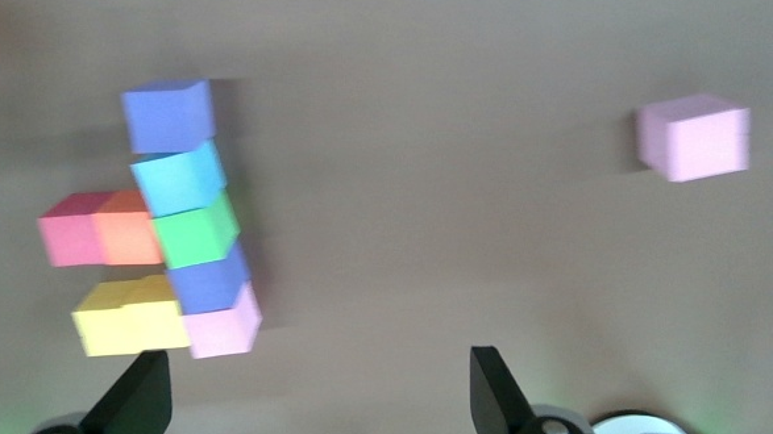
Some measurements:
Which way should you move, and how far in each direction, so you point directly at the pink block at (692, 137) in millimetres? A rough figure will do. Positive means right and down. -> 320, -56
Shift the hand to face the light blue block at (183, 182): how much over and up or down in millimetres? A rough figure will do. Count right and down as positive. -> -154, -10
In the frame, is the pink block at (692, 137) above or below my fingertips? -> above
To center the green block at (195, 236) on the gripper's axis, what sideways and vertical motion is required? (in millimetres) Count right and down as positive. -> -149, 48
